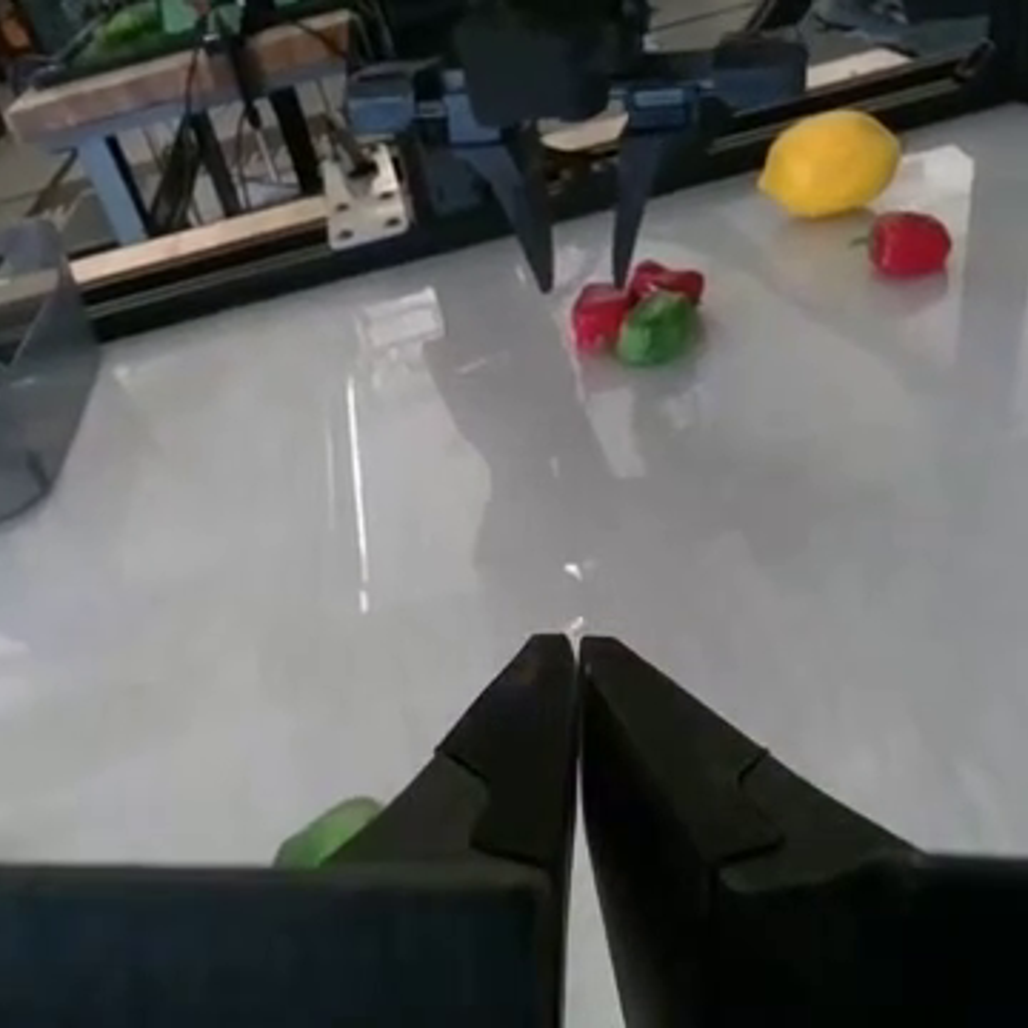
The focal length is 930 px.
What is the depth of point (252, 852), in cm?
25.6
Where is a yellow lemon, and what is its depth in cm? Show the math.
Pixel: (829, 161)
Endpoints: (787, 130), (875, 199)
Size in the image = √((875 − 787)² + (199 − 130)²) = 112 px
True size ≈ 5.7 cm
Distance from the camera = focal length × true size ÷ size in the image = 930 × 5.7 ÷ 112 = 47.3 cm
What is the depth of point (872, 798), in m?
0.231
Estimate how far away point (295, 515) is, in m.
0.379
